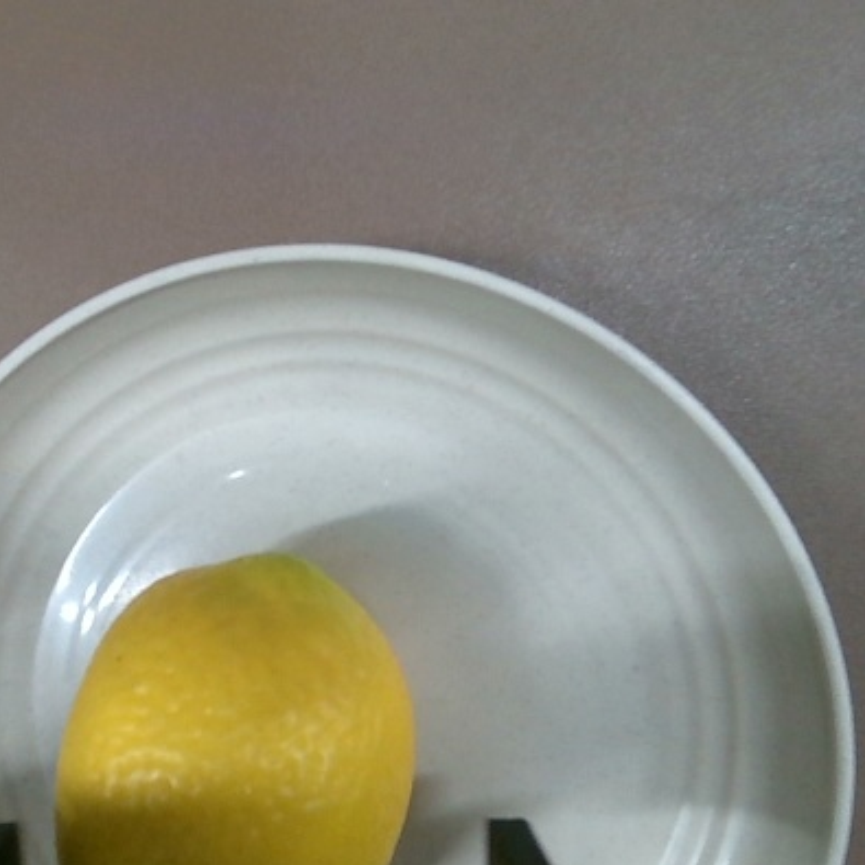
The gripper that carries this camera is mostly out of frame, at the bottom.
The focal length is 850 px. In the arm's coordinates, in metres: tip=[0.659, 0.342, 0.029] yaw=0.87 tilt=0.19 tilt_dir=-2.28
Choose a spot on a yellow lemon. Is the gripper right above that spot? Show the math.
Yellow lemon: at (235, 809)
Spot straight below the gripper: (256, 837)
Offset right in the picture ≈ 0.005 m (as if seen from straight overhead; perspective puts the point's pixel left of the landing spot)
Offset up in the picture ≈ 0.022 m
Picture right, in the arm's axes = (cos(yaw), sin(yaw)) = (cos(0.87), sin(0.87)) = (0.645, 0.764)
Picture up, in the arm's axes = (-sin(yaw), cos(yaw)) = (-0.764, 0.645)
Move = offset right * picture right + offset up * picture up = 0.005 * (0.645, 0.764) + 0.022 * (-0.764, 0.645) = (-0.014, 0.018) m
Target = tip + move = (0.659, 0.342) + (-0.014, 0.018) = (0.645, 0.360) m
Length of the move = sqrt((-0.014)^2 + 0.018^2) = 0.023 m
Lined up (within 0.02 m)? 0.023 >= 0.02, so no
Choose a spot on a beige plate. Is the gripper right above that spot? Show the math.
Beige plate: at (592, 570)
Spot straight below the gripper: (256, 837)
Offset right in the picture ≈ 0.064 m
Offset up in the picture ≈ 0.050 m
Picture right, in the arm's axes = (cos(yaw), sin(yaw)) = (cos(0.87), sin(0.87)) = (0.645, 0.764)
Picture up, in the arm's axes = (-sin(yaw), cos(yaw)) = (-0.764, 0.645)
Move = offset right * picture right + offset up * picture up = 0.064 * (0.645, 0.764) + 0.050 * (-0.764, 0.645) = (0.003, 0.081) m
Target = tip + move = (0.659, 0.342) + (0.003, 0.081) = (0.662, 0.423) m
Length of the move = sqrt(0.003^2 + 0.081^2) = 0.081 m
Lined up (within 0.02 m)? 0.081 >= 0.02, so no
